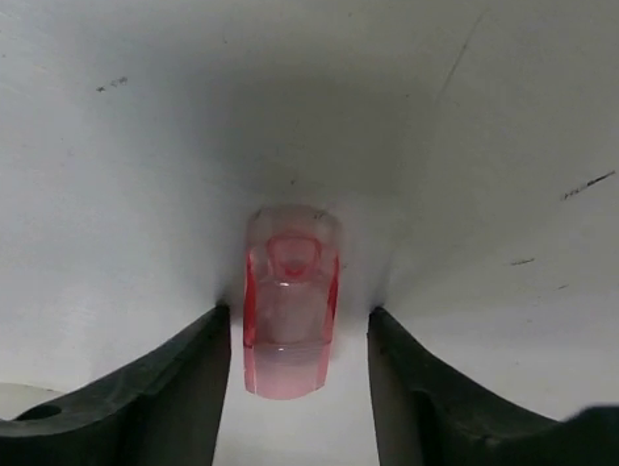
**From the camera, how far is point (341,94) (cm)?**
7.8 centimeters

**distance from camera to the pink eraser located at (291,320) (cm)?**
11.8 centimeters

**Taking point (292,274) as the closer one, how much farther is point (239,342) (cm)?**
5.0 centimeters

**camera to point (557,141) distance pls
Give it in cm.**
8.6 centimeters

**i need the depth for point (464,327)
Give it in cm.**
15.0 centimeters

**What's the camera's distance to point (401,337) (cm)?**
11.5 centimeters

